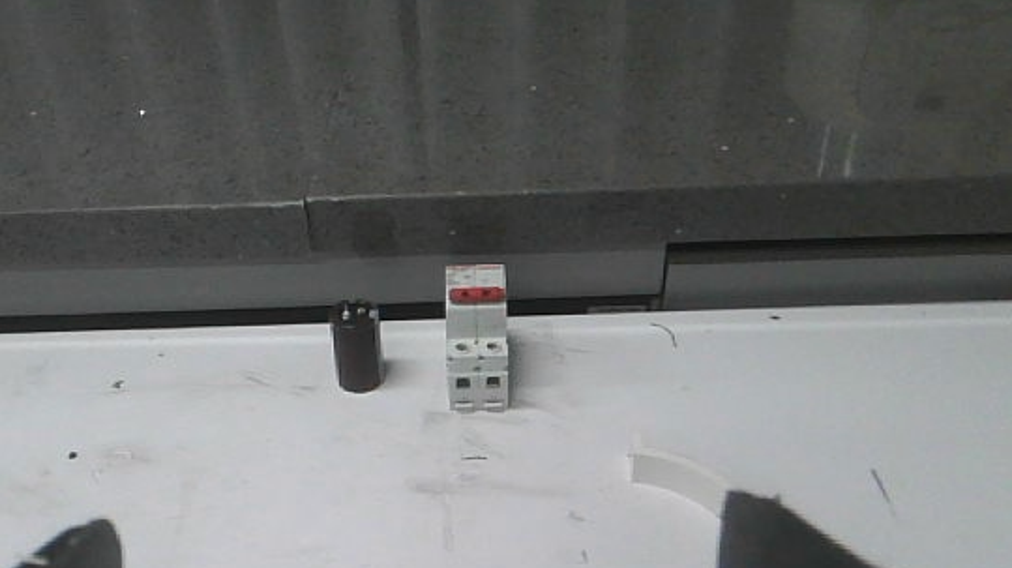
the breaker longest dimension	3.3 inches
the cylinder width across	1.1 inches
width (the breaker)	1.4 inches
